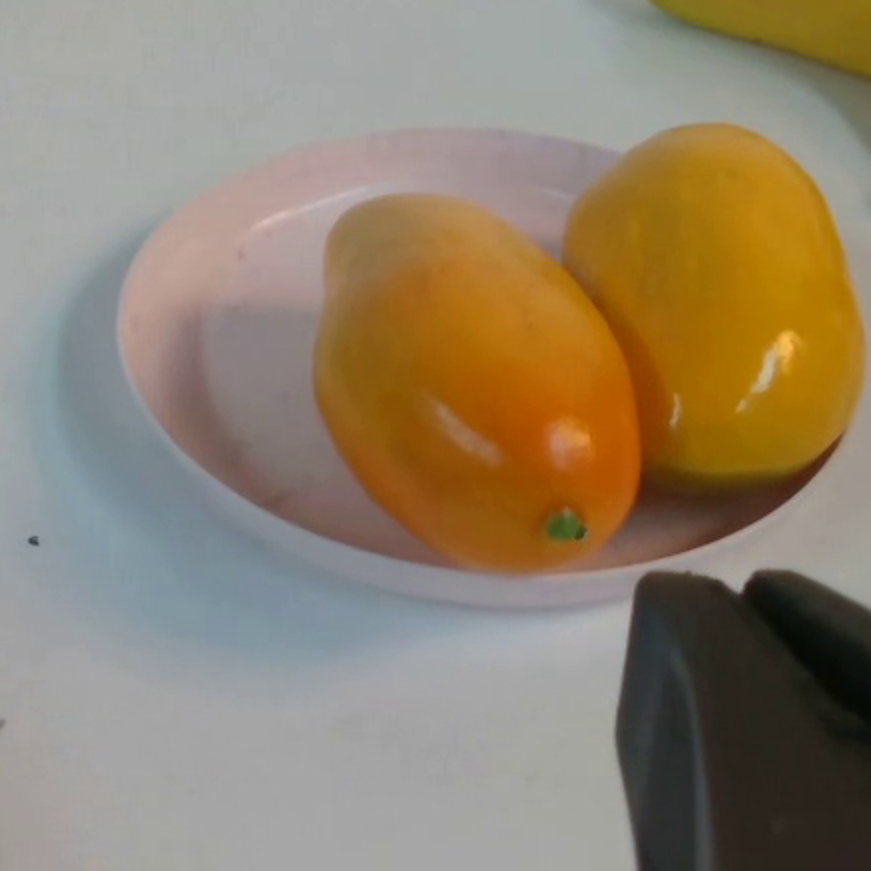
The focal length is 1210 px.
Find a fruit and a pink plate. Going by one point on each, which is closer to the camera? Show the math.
Fruit: at (475, 387), depth: about 23.1 cm
Pink plate: at (222, 291), depth: about 34.5 cm
Depths: 23.1 < 34.5
Answer: fruit
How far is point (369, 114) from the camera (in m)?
0.429
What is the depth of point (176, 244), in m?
0.346
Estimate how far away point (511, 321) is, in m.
0.241
